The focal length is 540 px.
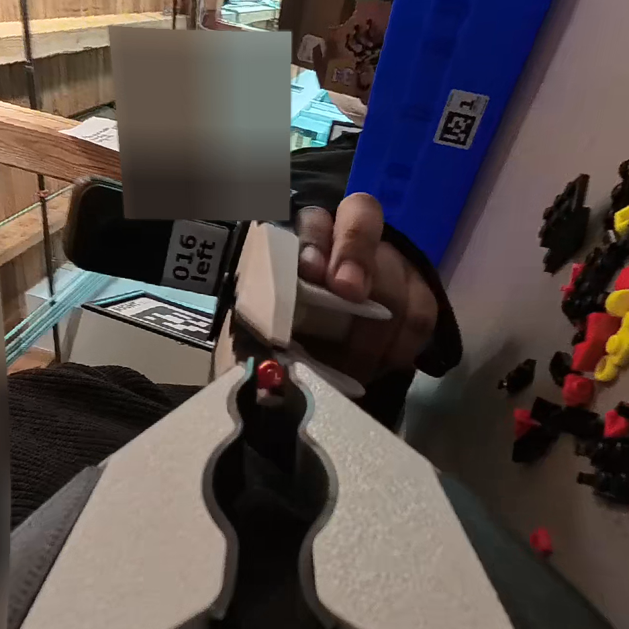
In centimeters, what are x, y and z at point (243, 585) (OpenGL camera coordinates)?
(-4.1, -15.4, -27.8)

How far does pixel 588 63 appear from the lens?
0.974ft

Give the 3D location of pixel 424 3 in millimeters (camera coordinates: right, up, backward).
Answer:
(72, 205, -430)

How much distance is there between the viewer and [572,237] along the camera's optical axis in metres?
0.221

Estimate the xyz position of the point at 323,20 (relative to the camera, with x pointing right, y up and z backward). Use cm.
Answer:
(0.2, 26.2, -57.0)

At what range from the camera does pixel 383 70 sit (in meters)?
0.457

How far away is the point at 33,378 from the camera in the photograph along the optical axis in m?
0.385

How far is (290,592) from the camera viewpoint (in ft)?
0.908

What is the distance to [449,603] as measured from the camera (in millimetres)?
67

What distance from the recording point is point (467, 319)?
366mm

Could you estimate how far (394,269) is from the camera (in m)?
0.262

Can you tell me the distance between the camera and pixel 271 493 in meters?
0.344
